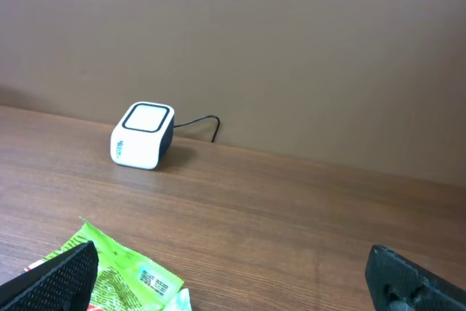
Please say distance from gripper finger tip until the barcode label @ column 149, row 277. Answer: roughly 8.1 inches
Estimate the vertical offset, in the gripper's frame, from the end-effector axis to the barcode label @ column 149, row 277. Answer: 5.7 inches down
